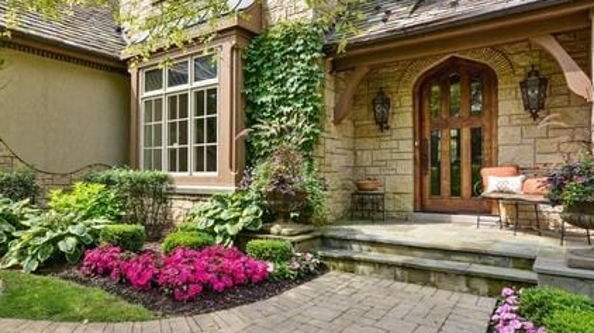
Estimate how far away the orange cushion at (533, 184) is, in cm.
530.3
